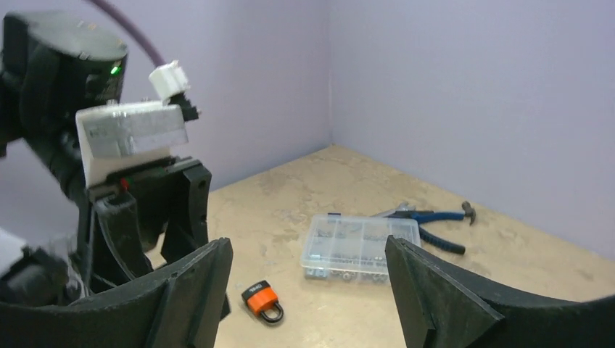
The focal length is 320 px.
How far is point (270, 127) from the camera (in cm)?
89.8
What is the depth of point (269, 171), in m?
0.900
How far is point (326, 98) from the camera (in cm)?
98.9
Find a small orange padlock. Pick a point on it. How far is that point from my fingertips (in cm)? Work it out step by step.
Where the fingertips would meet: at (309, 234), depth ≈ 14.8 cm
Small orange padlock: at (259, 296), depth ≈ 48.7 cm
Forward = object depth − fingertip depth = 48.7 − 14.8 = 33.9 cm
Right of the fingertips ≈ -8.2 cm
Down from the fingertips ≈ 15.8 cm
Total distance = √(forward² + right² + down²) = √(33.9² + (-8.2)² + 15.8²) = 38.3 cm
